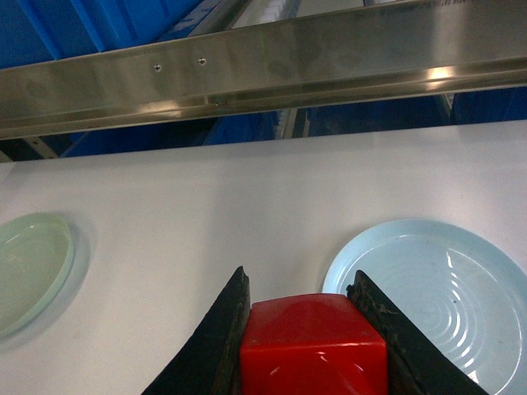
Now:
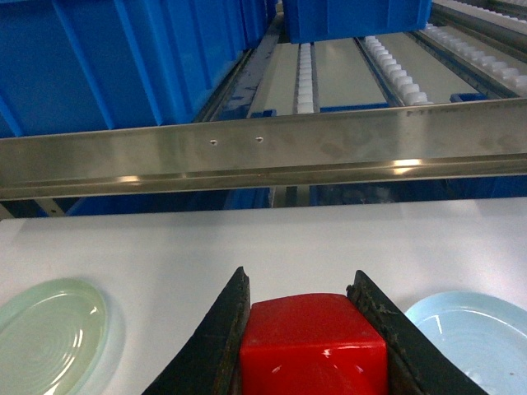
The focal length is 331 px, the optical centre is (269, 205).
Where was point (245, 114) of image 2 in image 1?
[187, 34]
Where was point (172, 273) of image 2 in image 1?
[137, 207]
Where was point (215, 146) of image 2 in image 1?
[160, 72]
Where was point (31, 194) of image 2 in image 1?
[5, 134]
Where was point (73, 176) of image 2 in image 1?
[36, 113]
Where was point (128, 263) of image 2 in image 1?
[99, 199]
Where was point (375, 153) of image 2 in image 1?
[327, 70]
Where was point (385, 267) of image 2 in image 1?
[345, 198]
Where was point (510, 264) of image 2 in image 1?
[482, 192]
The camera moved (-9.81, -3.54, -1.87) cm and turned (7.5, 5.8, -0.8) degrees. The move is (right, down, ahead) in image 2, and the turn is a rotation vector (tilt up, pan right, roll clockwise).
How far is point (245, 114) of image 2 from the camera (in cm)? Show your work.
Match in image 1: (187, 34)
Lens distortion: small
With the camera's turn undone = (187, 34) rotated by (-7.5, -5.8, 0.8) degrees = (158, 80)
Disparity in x = 158 - 245 = -87 px
Pixels from centre = 158 - 269 = -111 px
Depth = (focal length · move right - pixels from centre · move ahead) / disparity = (331 · (-9.81) - (-111) · (-1.87)) / (-87) = (-3247.11 - 207.57) / (-87) = -3454.68 / (-87) = 39.7 cm
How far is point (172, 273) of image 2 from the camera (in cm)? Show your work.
Match in image 1: (137, 207)
Lens distortion: small
With the camera's turn undone = (137, 207) rotated by (-7.5, -5.8, 0.8) degrees = (95, 250)
Disparity in x = 95 - 172 = -77 px
Pixels from centre = 95 - 269 = -174 px
Depth = (focal length · move right - pixels from centre · move ahead) / disparity = (331 · (-9.81) - (-174) · (-1.87)) / (-77) = (-3247.11 - 325.38) / (-77) = -3572.49 / (-77) = 46.4 cm
